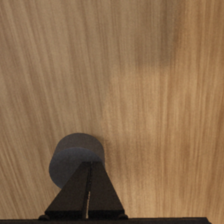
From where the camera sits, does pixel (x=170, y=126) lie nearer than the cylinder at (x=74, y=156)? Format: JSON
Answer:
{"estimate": false}
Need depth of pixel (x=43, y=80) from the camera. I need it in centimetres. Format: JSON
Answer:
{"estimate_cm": 13}
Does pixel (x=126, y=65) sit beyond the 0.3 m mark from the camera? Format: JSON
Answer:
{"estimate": false}
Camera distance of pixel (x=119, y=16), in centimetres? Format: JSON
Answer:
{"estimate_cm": 12}
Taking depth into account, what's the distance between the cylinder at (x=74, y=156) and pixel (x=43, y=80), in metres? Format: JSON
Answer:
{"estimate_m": 0.06}
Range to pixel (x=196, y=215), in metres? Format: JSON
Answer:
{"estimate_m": 0.19}
